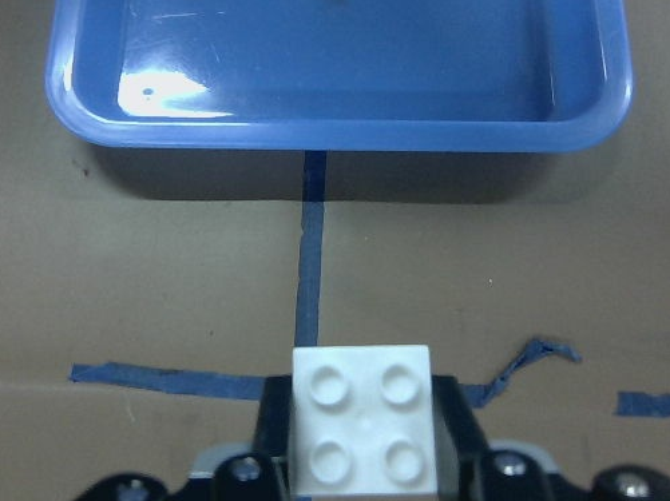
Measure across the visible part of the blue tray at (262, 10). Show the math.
Physical size ≈ 26.0 cm
Opposite edges: (56, 10), (622, 10)
Size in pixels = 622 − 56 = 566 px
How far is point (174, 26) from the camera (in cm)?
32.0
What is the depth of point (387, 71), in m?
0.312
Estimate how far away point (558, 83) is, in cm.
30.6
